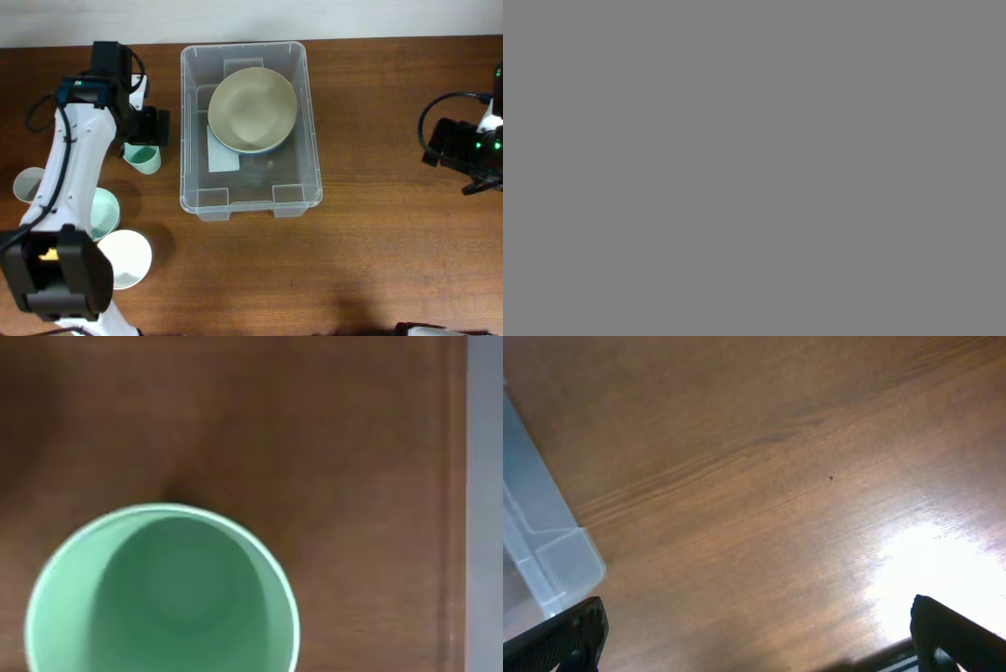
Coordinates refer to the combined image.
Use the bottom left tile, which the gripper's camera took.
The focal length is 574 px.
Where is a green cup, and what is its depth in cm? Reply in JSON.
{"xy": [164, 636], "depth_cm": 24.7}
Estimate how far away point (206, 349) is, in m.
0.23
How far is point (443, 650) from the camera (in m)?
0.25
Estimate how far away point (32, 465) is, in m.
0.24
